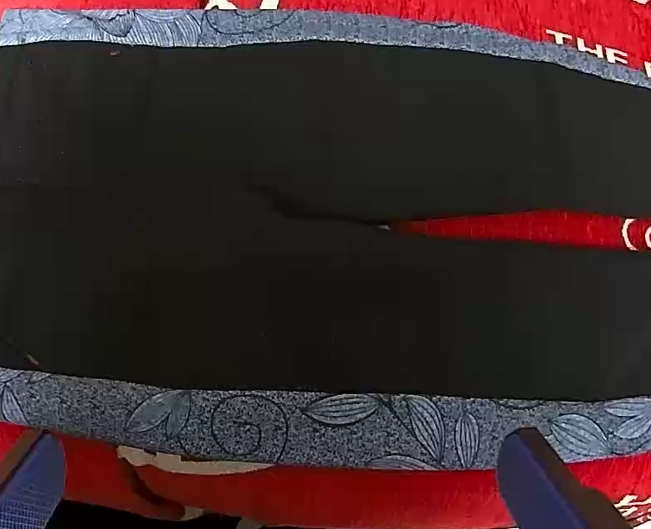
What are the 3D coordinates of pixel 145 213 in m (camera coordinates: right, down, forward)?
(-0.125, -0.036, 0.346)

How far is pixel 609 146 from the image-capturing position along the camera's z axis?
38.9 cm

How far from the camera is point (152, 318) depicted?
327 mm

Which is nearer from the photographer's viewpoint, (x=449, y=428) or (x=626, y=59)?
(x=449, y=428)

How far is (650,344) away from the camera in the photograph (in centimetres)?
34.6

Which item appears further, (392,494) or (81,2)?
(81,2)

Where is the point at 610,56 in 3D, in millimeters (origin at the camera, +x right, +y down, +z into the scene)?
(289, -209, 431)

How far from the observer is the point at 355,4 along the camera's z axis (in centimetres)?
43.1

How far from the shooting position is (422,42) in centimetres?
40.3

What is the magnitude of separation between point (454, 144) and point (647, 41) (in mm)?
314

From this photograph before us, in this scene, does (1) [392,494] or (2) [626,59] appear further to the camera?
(2) [626,59]

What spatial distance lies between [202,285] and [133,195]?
8.5 cm

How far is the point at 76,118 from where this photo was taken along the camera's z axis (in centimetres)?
36.3

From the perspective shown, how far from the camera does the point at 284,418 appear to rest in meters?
0.323

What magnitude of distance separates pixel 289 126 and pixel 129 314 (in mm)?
177

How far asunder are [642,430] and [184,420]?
34.1 cm

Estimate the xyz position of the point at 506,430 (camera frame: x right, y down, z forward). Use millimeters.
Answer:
(127, 113, 330)

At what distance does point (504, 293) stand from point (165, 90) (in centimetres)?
29.8

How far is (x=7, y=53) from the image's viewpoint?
373mm

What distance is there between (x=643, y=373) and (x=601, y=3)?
39.3cm

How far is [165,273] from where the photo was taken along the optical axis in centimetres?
33.5
